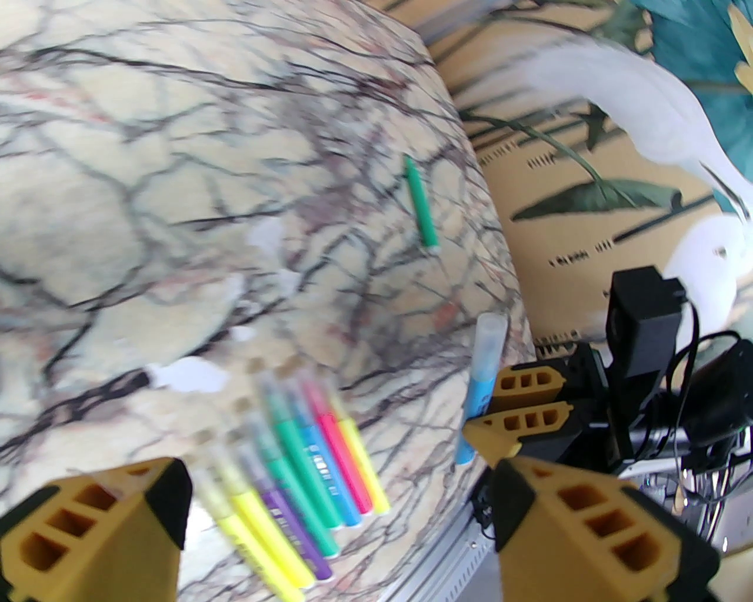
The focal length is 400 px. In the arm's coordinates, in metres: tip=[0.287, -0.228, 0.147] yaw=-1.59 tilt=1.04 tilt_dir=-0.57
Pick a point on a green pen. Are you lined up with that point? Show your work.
Green pen: pixel (262, 440)
Going straight down, the gripper lands at: (152, 438)
Gap right in the image ≈ 0.068 m
Gap up in the image ≈ 0.003 m
Image right, in the arm's axes = (cos(yaw), sin(yaw)) = (cos(-1.59), sin(-1.59)) = (-0.019, -1.000)
Image up, in the arm's axes = (-sin(yaw), cos(yaw)) = (1.000, -0.019)
Move = gap right × image right + gap up × image up = 0.068 × (-0.019, -1.000) + 0.003 × (1.000, -0.019) = (0.002, -0.068) m
Target = tip + move = (0.287, -0.228) + (0.002, -0.068) = (0.289, -0.296) m
Length of the move = √(0.002² + (-0.068)²) = 0.068 m
Lined up (within 0.02 m)? 0.068 ≥ 0.02, so no
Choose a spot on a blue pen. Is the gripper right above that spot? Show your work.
Blue pen: pixel (320, 454)
Going straight down, the gripper lands at: (152, 438)
Gap right in the image ≈ 0.112 m
Gap up in the image ≈ -0.007 m
Image right, in the arm's axes = (cos(yaw), sin(yaw)) = (cos(-1.59), sin(-1.59)) = (-0.019, -1.000)
Image up, in the arm's axes = (-sin(yaw), cos(yaw)) = (1.000, -0.019)
Move = gap right × image right + gap up × image up = 0.112 × (-0.019, -1.000) + (-0.007) × (1.000, -0.019) = (-0.009, -0.112) m
Target = tip + move = (0.287, -0.228) + (-0.009, -0.112) = (0.278, -0.340) m
Length of the move = √((-0.009)² + (-0.112)²) = 0.112 m
Lined up (within 0.02 m)? 0.112 ≥ 0.02, so no
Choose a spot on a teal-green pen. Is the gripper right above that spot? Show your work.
Teal-green pen: pixel (412, 172)
Going straight down, the gripper lands at: (152, 438)
Gap right in the image ≈ 0.246 m
Gap up in the image ≈ 0.288 m
Image right, in the arm's axes = (cos(yaw), sin(yaw)) = (cos(-1.59), sin(-1.59)) = (-0.019, -1.000)
Image up, in the arm's axes = (-sin(yaw), cos(yaw)) = (1.000, -0.019)
Move = gap right × image right + gap up × image up = 0.246 × (-0.019, -1.000) + 0.288 × (1.000, -0.019) = (0.283, -0.251) m
Target = tip + move = (0.287, -0.228) + (0.283, -0.251) = (0.570, -0.479) m
Length of the move = √(0.283² + (-0.251)²) = 0.378 m
Lined up (within 0.02 m)? 0.378 ≥ 0.02, so no
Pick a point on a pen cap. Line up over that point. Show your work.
Pen cap: pixel (490, 324)
Going straight down, the gripper lands at: (152, 438)
Gap right in the image ≈ 0.107 m
Gap up in the image ≈ 0.057 m
Image right, in the arm's axes = (cos(yaw), sin(yaw)) = (cos(-1.59), sin(-1.59)) = (-0.019, -1.000)
Image up, in the arm's axes = (-sin(yaw), cos(yaw)) = (1.000, -0.019)
Move = gap right × image right + gap up × image up = 0.107 × (-0.019, -1.000) + 0.057 × (1.000, -0.019) = (0.055, -0.108) m
Target = tip + move = (0.287, -0.228) + (0.055, -0.108) = (0.342, -0.336) m
Length of the move = √(0.055² + (-0.108)²) = 0.121 m
Lined up before moving (within 0.02 m)? 0.121 ≥ 0.02, so no
